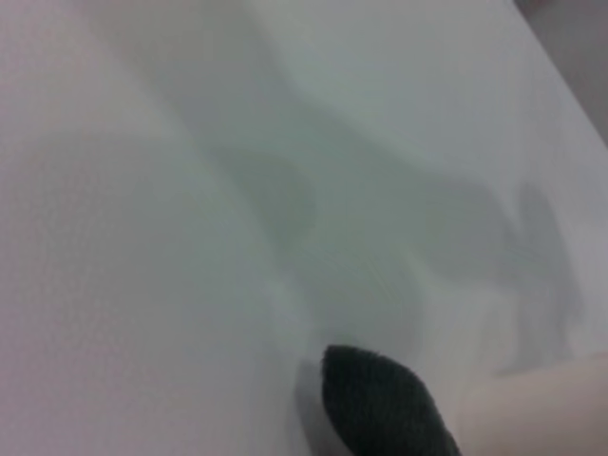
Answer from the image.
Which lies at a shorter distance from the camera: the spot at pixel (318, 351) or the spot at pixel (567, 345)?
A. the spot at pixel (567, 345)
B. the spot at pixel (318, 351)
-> B. the spot at pixel (318, 351)
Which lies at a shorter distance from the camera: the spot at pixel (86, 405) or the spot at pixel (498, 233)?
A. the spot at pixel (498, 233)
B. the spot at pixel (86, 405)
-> B. the spot at pixel (86, 405)
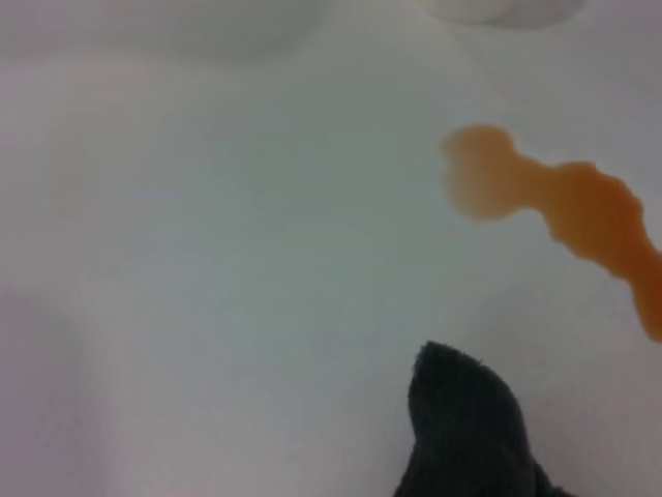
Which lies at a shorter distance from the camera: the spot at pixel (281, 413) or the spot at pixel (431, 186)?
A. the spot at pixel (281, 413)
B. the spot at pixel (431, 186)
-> A. the spot at pixel (281, 413)
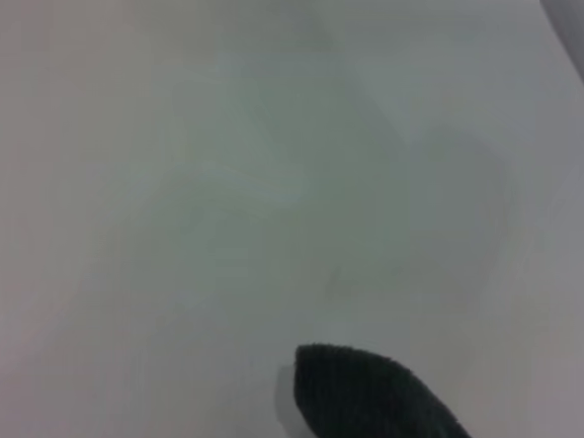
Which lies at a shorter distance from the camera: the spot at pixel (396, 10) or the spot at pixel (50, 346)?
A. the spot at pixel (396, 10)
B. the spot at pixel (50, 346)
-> B. the spot at pixel (50, 346)
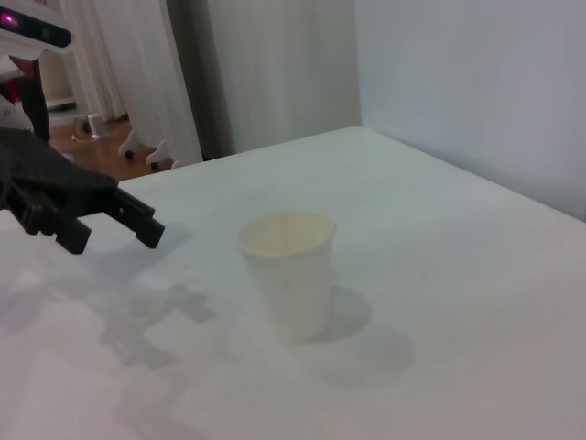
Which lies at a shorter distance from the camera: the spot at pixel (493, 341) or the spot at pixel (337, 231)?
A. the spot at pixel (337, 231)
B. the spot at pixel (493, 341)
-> B. the spot at pixel (493, 341)
